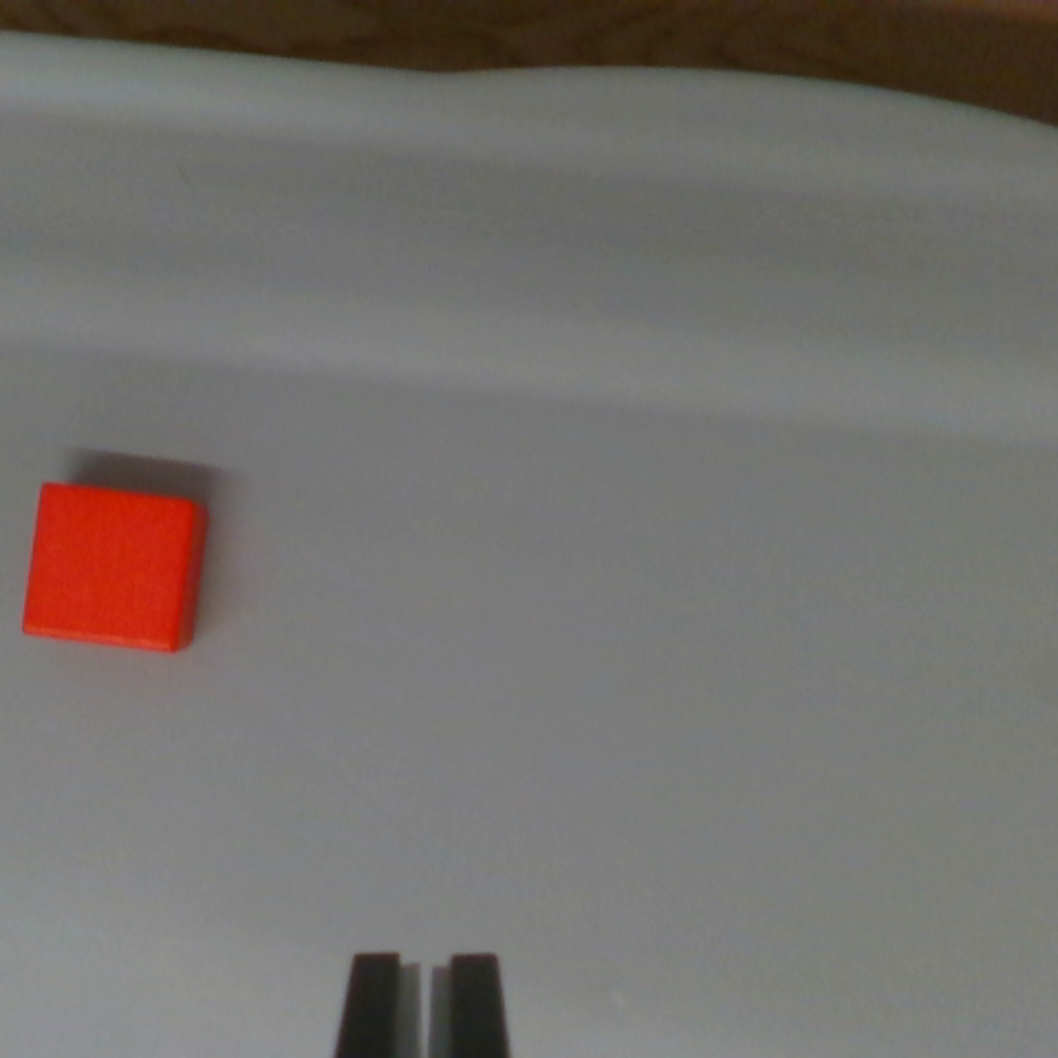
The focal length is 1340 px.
Query: Would you say the red block at (113,567) is narrower than 30 mm?
Result: No.
Query: The pale grey plastic tub at (642,265) stays where it is. Does the red block at (113,567) need to be moved left or right to reach it?
Result: Right.
